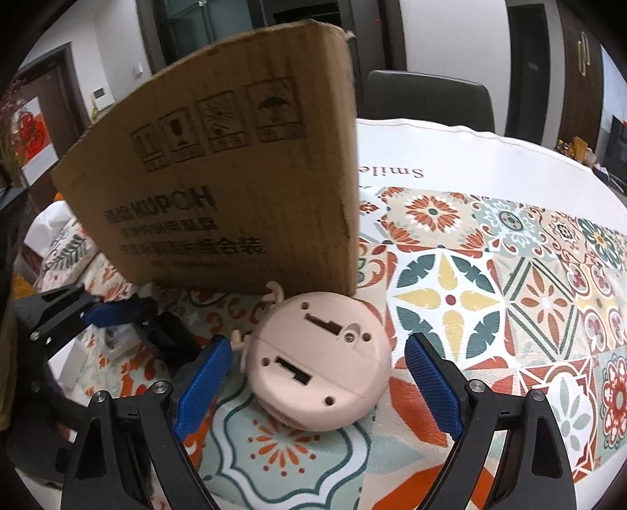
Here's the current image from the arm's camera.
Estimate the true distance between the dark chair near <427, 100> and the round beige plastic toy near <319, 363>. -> 683 millimeters
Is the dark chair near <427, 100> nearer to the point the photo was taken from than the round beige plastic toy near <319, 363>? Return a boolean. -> false
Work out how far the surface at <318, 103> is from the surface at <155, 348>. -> 150 millimeters
